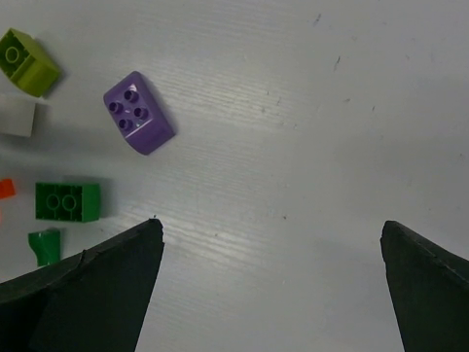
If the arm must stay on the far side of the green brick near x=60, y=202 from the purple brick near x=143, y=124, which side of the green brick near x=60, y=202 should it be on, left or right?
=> left
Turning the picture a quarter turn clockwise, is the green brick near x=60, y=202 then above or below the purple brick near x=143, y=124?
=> above
